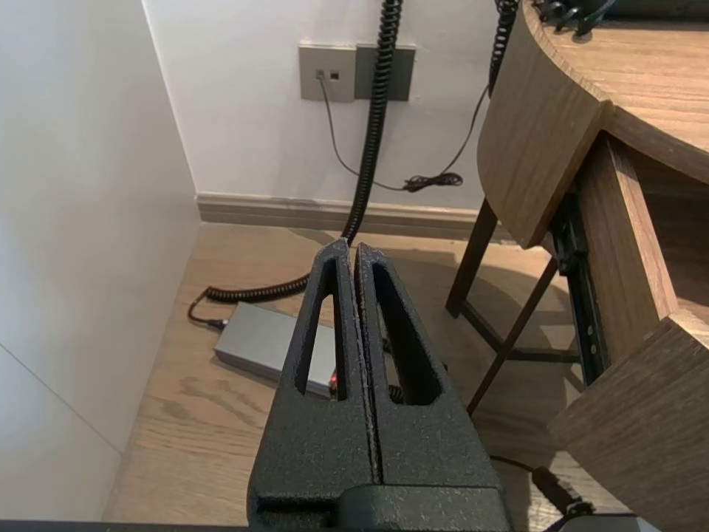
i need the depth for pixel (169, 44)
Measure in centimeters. approx. 71.5 cm
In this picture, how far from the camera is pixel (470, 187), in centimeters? approx. 92.4 cm
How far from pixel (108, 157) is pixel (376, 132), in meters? approx. 0.402 m
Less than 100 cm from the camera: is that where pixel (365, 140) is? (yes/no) yes
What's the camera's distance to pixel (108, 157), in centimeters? approx. 61.5 cm
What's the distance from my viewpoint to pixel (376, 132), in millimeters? approx. 769 mm
